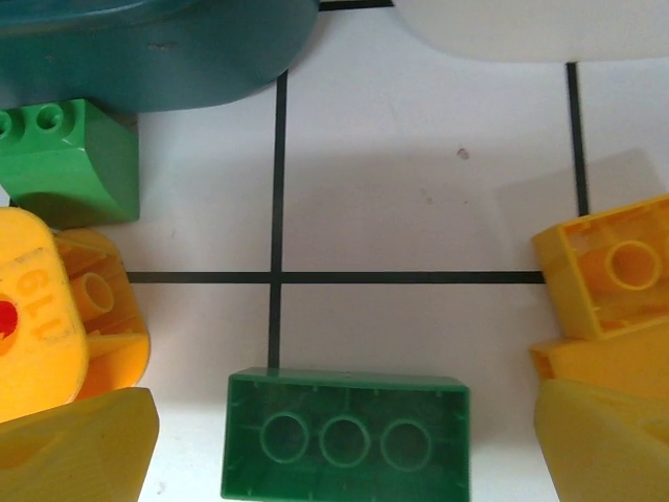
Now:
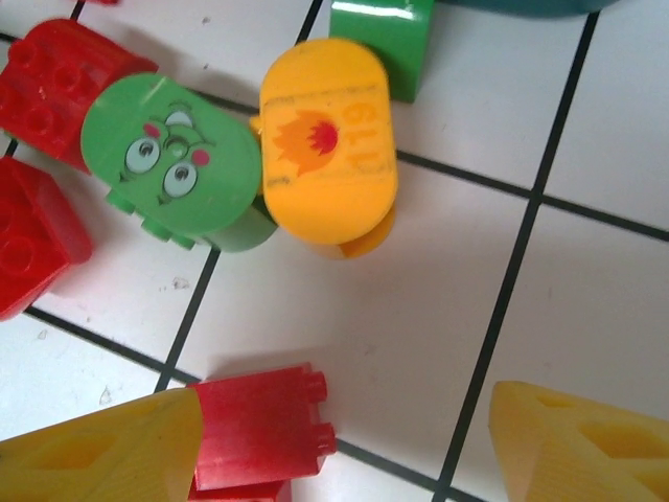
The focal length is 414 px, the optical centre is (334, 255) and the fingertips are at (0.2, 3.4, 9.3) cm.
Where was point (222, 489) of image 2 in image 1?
out of view
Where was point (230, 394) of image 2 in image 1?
out of view
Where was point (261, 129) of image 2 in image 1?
out of view
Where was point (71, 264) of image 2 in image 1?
out of view
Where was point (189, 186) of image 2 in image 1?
out of view
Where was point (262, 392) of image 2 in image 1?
out of view
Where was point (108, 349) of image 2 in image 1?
out of view
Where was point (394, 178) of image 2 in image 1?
[81, 339]
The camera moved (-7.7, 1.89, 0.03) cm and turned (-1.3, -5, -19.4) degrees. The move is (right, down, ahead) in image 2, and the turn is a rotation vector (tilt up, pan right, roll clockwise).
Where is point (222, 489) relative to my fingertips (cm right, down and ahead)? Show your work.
Match in image 1: out of view, so can't triangulate
Estimated depth ≈ 12.5 cm
Right of the camera = (x − centre x) × depth ÷ focal length = (222 − 334) × 12.5 ÷ 414 = -3.4 cm
Down from the camera = (y − centre y) × depth ÷ focal length = (489 − 255) × 12.5 ÷ 414 = 7.1 cm
Offset = (right, down, depth) − fingertips = (-3.4, 7.1, 12.5) − (0.2, 3.4, 9.3) = (-3.6, 3.7, 3.2) cm
Is that point where the fingertips would close? no
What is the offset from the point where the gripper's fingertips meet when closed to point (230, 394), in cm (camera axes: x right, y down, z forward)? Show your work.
Match in image 1: out of view, so can't triangulate
Estimated depth ≈ 12.6 cm
Right of the camera = (x − centre x) × depth ÷ focal length = (230 − 334) × 12.6 ÷ 414 = -3.2 cm
Down from the camera = (y − centre y) × depth ÷ focal length = (394 − 255) × 12.6 ÷ 414 = 4.2 cm
Offset = (right, down, depth) − fingertips = (-3.2, 4.2, 12.6) − (0.2, 3.4, 9.3) = (-3.4, 0.8, 3.3) cm
Is that point where the fingertips would close? no
